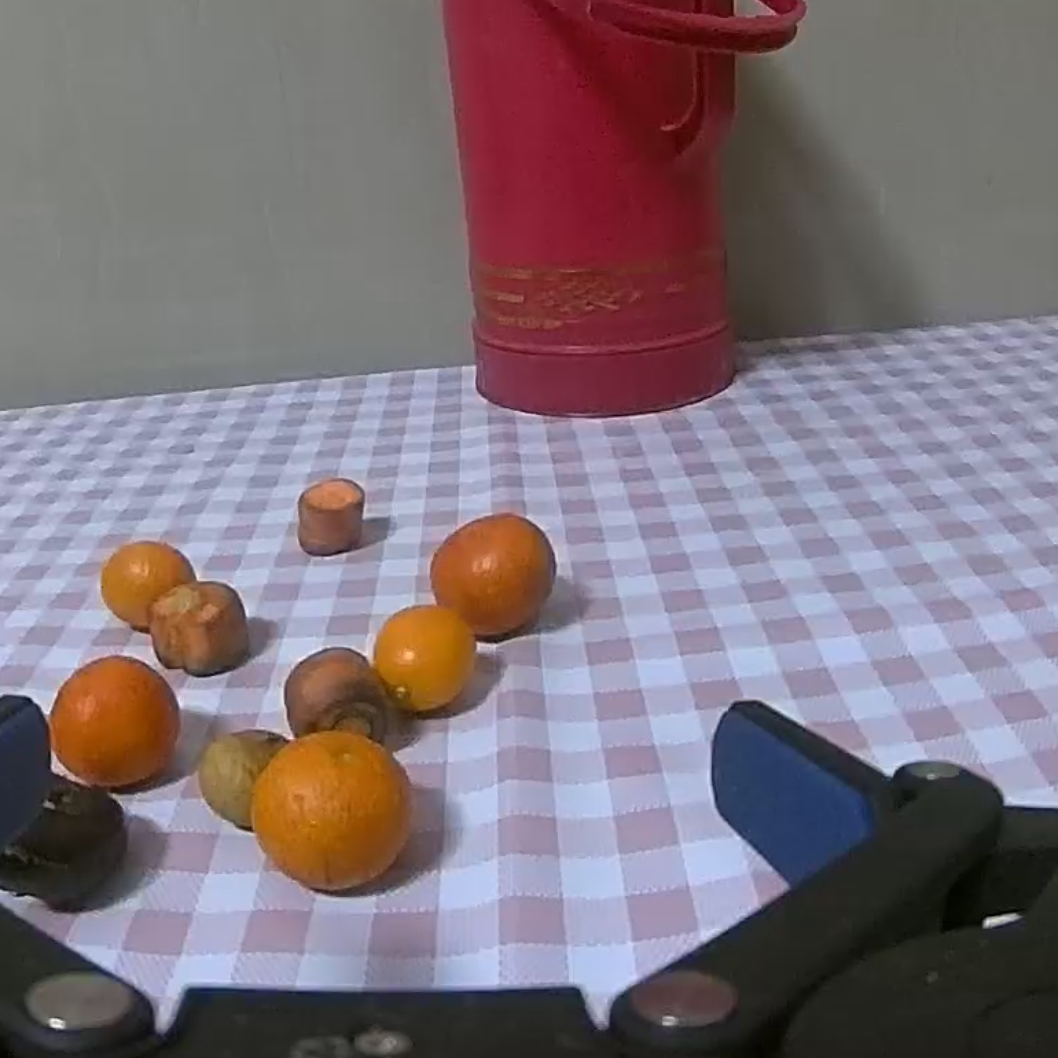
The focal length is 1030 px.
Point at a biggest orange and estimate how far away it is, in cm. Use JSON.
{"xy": [329, 814], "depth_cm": 22.3}
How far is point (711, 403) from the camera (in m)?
0.534
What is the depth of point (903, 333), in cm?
61.8
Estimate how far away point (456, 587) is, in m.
0.330
